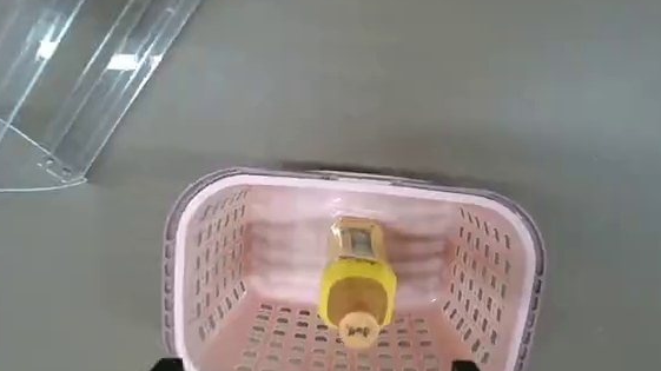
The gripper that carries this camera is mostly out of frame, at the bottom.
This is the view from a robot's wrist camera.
Compute the lateral displacement of the pink basket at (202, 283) from the center of the fingertips. Left by 12.3cm
How far left or right should I steer the arm to line up with the yellow drink? Right by 1.1cm
Report the distance the pink basket lies ahead of the fingertips along the gripper's heading. 24.7cm
